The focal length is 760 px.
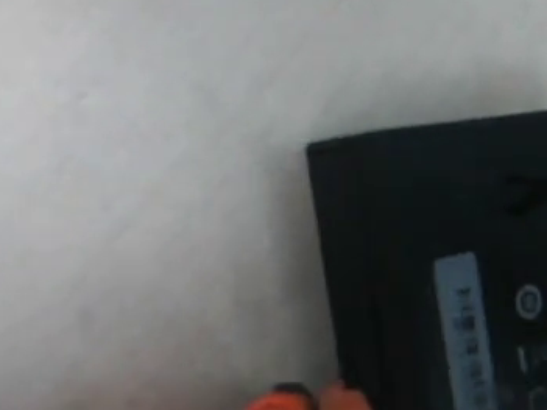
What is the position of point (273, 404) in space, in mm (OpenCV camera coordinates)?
(0, 28, 105)

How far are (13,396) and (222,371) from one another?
0.110ft

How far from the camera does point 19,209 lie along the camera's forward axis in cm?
11.6

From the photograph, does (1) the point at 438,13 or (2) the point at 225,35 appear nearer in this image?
(2) the point at 225,35

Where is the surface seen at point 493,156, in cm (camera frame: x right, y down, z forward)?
(3.5, -0.8, 12.0)

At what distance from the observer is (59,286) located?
118mm

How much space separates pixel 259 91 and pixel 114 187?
0.102 ft

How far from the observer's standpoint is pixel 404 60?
0.15 meters

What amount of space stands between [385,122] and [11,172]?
69mm

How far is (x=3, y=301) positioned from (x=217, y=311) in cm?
3.4

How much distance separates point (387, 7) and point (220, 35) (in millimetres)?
36

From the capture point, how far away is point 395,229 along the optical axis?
0.11m

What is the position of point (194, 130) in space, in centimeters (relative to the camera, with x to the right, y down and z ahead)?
(-1.3, -1.2, 13.0)

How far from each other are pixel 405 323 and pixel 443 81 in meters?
0.06

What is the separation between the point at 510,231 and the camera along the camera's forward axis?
0.12m

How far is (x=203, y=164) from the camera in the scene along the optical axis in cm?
13.0

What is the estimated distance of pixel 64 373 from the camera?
0.12m

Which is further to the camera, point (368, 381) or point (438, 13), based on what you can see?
point (438, 13)

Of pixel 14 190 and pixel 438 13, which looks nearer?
pixel 14 190

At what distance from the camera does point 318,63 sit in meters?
0.14

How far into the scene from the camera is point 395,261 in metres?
0.11
